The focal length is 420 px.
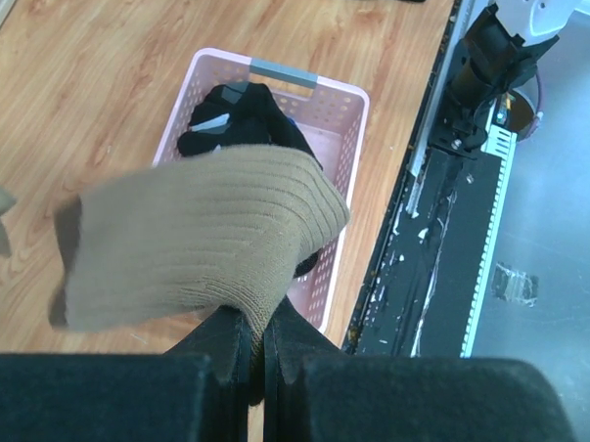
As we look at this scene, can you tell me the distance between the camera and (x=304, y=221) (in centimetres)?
12.6

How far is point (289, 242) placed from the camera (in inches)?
4.78

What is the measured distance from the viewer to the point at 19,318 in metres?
0.43

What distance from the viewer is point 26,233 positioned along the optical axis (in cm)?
46.2

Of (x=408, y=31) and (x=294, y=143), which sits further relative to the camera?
(x=408, y=31)

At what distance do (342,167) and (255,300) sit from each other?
41.9 centimetres

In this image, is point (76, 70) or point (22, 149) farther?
point (76, 70)

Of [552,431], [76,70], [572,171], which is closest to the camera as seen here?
[552,431]

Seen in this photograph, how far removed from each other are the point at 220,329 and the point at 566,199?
63.8cm

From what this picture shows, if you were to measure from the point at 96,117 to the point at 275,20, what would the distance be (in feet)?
0.97

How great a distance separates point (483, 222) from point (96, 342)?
491 mm

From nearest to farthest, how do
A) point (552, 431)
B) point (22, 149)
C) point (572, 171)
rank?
point (552, 431)
point (22, 149)
point (572, 171)

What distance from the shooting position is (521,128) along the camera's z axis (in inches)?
24.67

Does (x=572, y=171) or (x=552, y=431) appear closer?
(x=552, y=431)

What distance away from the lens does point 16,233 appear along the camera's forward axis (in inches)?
18.07

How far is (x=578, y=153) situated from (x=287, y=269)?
0.66 metres

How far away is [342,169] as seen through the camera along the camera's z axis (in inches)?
20.09

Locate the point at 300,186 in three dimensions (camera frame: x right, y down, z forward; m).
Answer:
(0.001, -0.010, 0.125)

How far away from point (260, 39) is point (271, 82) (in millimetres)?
114

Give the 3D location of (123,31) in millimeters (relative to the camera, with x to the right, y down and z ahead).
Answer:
(-240, -265, 575)

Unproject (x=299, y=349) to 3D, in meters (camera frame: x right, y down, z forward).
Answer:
(0.001, 0.025, 0.082)

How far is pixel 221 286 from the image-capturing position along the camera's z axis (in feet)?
0.38

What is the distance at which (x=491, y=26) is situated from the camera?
0.50m
